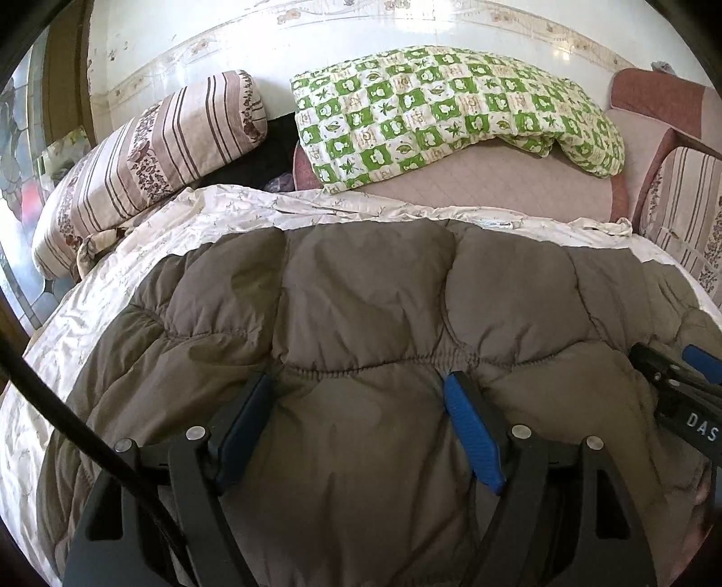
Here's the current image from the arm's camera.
farther target (the spot at pixel (306, 128), the spot at pixel (162, 357)) - the spot at pixel (306, 128)
distance camera to the spot at pixel (330, 135) - 15.8 inches
depth at the spot at pixel (178, 396) - 3.6 inches
viewer distance to the spot at pixel (192, 398) - 3.6 inches
the spot at pixel (307, 179) depth estimate - 19.2 inches
